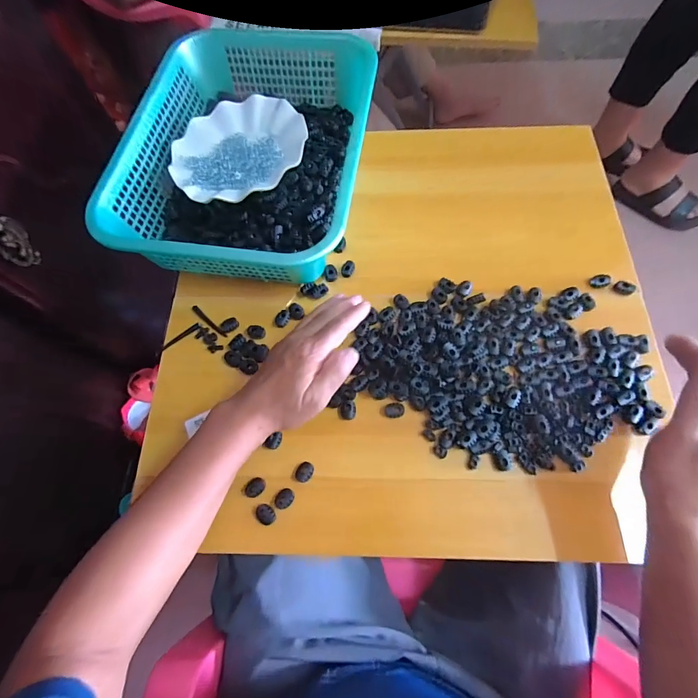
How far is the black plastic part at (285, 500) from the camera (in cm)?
40.2
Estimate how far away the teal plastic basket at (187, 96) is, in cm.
51.9
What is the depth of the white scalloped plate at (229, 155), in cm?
51.3
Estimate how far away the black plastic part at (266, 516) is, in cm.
39.7
